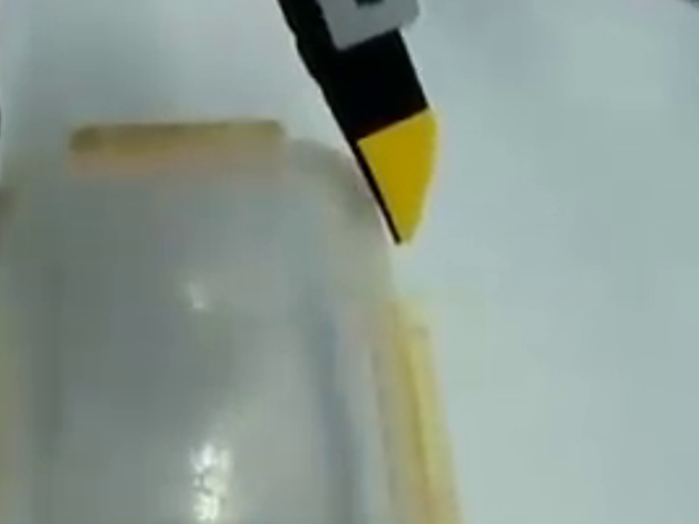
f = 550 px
Camera distance of the container at x=194, y=480? A rough figure will do.
approximately 143 millimetres
Range to the spot at pixel x=582, y=275? A rough figure will do.
approximately 267 millimetres
What is the range offset of the spot at pixel x=251, y=14 behind the spot at pixel x=515, y=363? A rough figure will do.
approximately 84 millimetres
How far does the camera sit from the spot at pixel x=564, y=512? A rough figure will do.
approximately 201 millimetres
Next, the distance between the spot at pixel x=251, y=14 and the container at x=194, y=480. A rough figure will do.
approximately 275 millimetres
